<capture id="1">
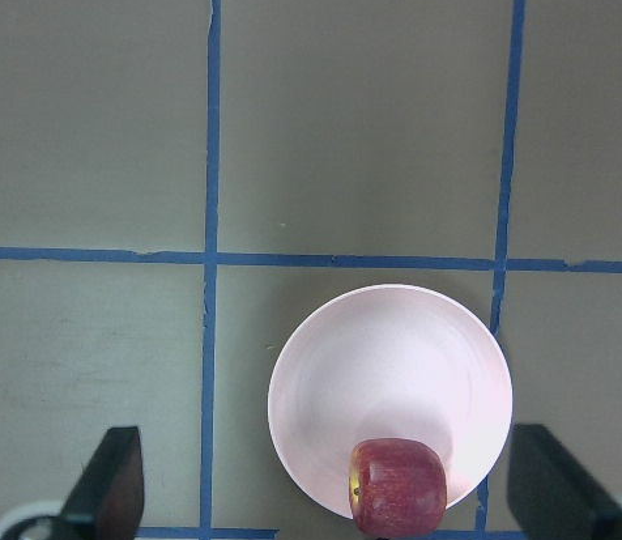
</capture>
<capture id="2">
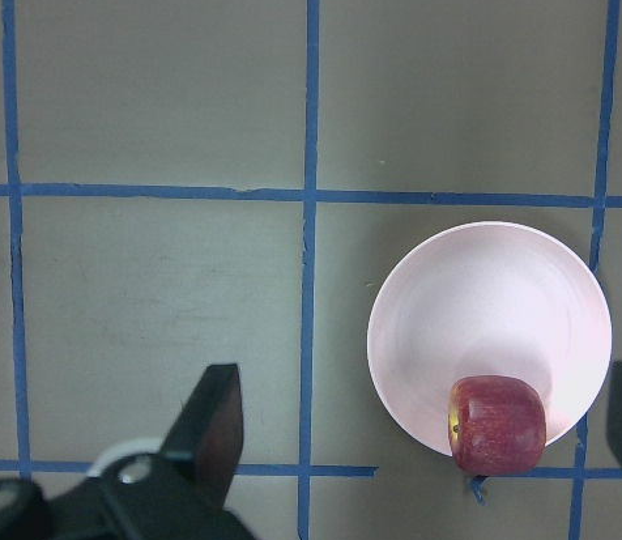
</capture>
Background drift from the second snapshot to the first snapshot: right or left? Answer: Left.
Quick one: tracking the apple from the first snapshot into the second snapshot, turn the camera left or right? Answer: Right.
